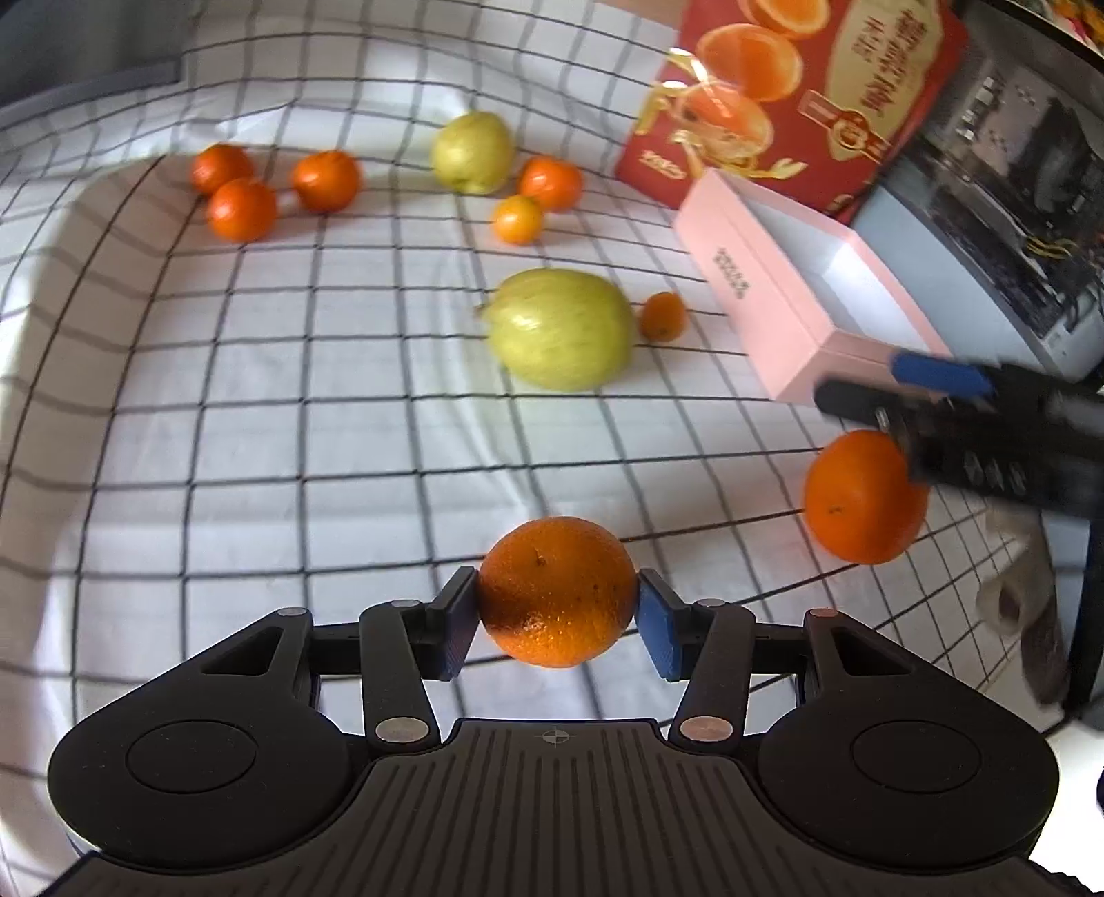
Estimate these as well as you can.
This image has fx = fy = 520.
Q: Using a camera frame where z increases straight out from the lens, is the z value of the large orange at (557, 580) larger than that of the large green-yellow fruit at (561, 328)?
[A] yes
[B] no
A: B
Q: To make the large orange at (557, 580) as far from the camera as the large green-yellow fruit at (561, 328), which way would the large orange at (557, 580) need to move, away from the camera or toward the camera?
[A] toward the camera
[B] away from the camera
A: B
